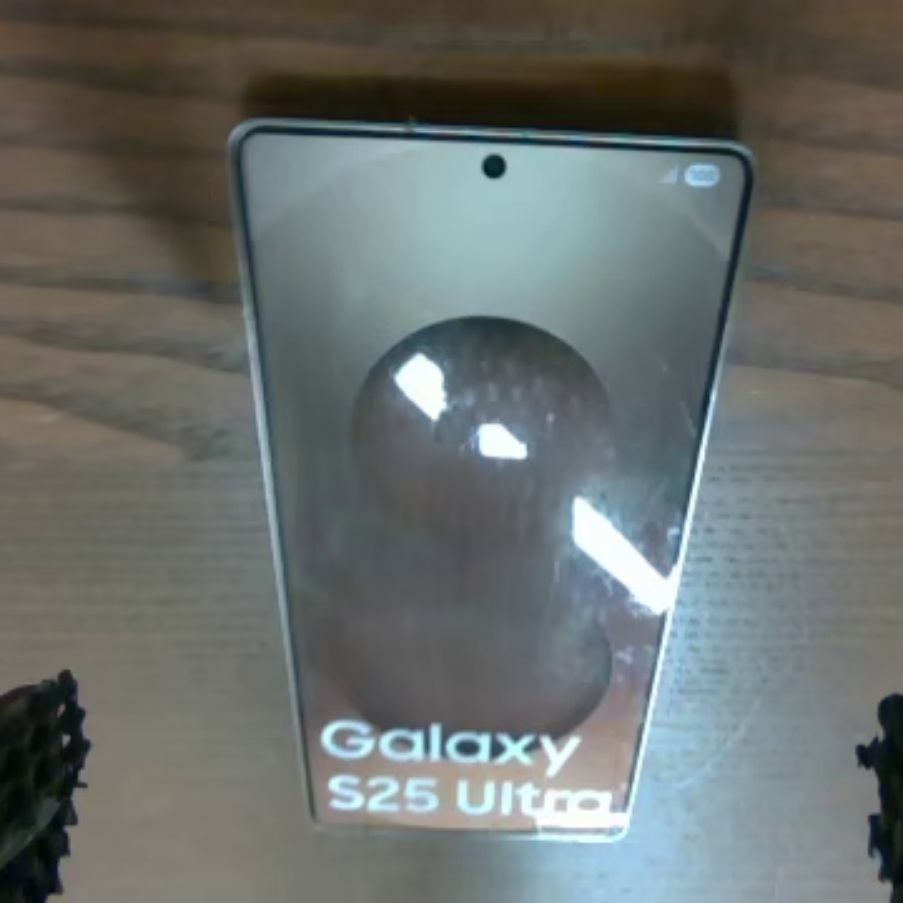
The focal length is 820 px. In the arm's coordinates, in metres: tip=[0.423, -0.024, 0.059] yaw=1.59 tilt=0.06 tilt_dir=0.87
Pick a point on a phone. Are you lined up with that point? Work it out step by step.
Phone: at (492, 267)
Where the gripper would land: (475, 483)
Gap right in the picture ≈ 0.003 m
Gap up in the picture ≈ 0.040 m
Picture right, in the arm's axes = (cos(yaw), sin(yaw)) = (cos(1.59), sin(1.59)) = (-0.019, 1.000)
Picture up, in the arm's axes = (-sin(yaw), cos(yaw)) = (-1.000, -0.019)
Move = gap right · picture right + gap up · picture up = 0.003 · (-0.019, 1.000) + 0.040 · (-1.000, -0.019) = (-0.040, 0.002) m
New position = tip + move = (0.423, -0.024) + (-0.040, 0.002) = (0.383, -0.022) m
Length of the move = √((-0.040)² + 0.002²) = 0.040 m
Lined up (within 0.02 m)? 0.040 ≥ 0.02, so no
